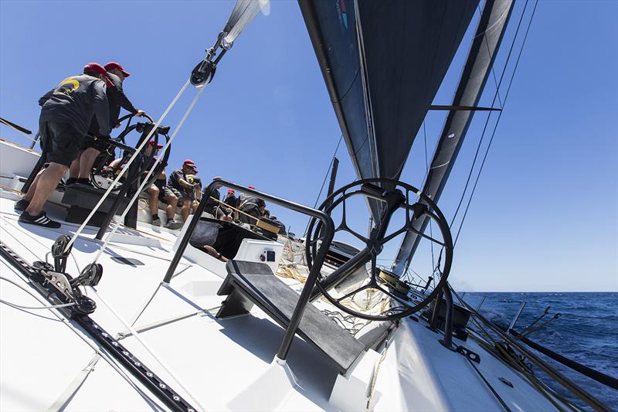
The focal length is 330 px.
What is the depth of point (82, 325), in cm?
172.0
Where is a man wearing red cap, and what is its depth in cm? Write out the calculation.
Location: (66, 134)
Edges: (27, 222), (95, 64)
Apparent size = sqrt((95 - 27)**2 + (222 - 64)**2) = 172 px
True size ~ 164.7 cm
Distance from the camera = focal length * true size / apparent size = 330 * 164.7 / 172 = 316.0 cm
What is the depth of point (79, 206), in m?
3.706
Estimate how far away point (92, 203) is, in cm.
374.9
